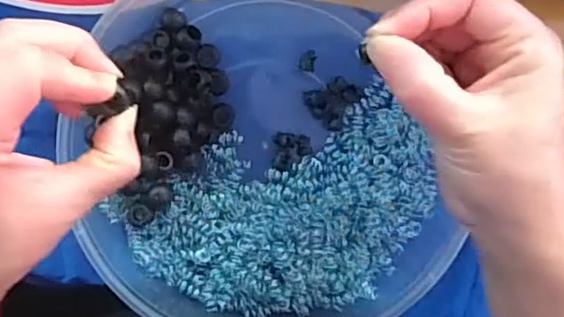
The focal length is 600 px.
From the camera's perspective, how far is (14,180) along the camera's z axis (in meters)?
0.214

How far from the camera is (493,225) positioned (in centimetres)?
27.4

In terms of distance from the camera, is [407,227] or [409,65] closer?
[409,65]

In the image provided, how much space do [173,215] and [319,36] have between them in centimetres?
13.6

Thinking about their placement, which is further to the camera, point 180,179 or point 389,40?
point 180,179

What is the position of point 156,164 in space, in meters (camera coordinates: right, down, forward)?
(-0.071, 0.003, 0.334)

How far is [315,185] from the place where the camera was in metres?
0.362

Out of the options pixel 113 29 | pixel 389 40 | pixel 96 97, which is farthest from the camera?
pixel 113 29

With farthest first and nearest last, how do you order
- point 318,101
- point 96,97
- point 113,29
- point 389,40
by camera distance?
point 318,101
point 113,29
point 389,40
point 96,97

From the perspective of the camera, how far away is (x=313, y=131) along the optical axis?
0.369 meters

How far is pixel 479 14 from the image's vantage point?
0.255 meters

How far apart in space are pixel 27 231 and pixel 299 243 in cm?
16.6

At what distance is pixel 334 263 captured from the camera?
352 millimetres

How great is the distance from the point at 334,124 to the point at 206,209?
0.091 meters

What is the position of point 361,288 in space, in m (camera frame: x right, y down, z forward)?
(0.046, 0.076, 0.360)

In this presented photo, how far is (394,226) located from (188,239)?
121 millimetres

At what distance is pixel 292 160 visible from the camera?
1.201ft

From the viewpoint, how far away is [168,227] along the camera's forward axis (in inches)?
14.00

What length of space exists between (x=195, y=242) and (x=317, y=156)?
89 millimetres

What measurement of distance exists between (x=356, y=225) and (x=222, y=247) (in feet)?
0.258

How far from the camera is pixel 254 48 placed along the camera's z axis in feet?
1.186

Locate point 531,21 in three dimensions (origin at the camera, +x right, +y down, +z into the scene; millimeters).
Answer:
(98, -54, 255)

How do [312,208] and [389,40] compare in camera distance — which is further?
[312,208]
